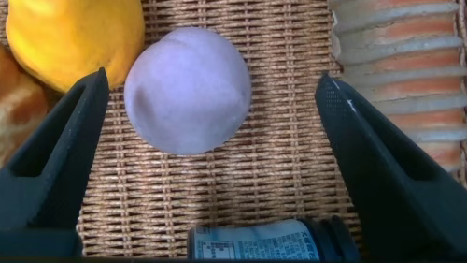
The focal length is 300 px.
- What's the z-distance of the purple bun from the camera?
(A) 8.3 in
(B) 2.7 in
(C) 3.9 in
(D) 5.7 in
- (D)
- Planning a pinch grasp on the purple bun: how wide is it?
(A) 1.8 in
(B) 3.8 in
(C) 1.2 in
(D) 2.6 in
- (D)
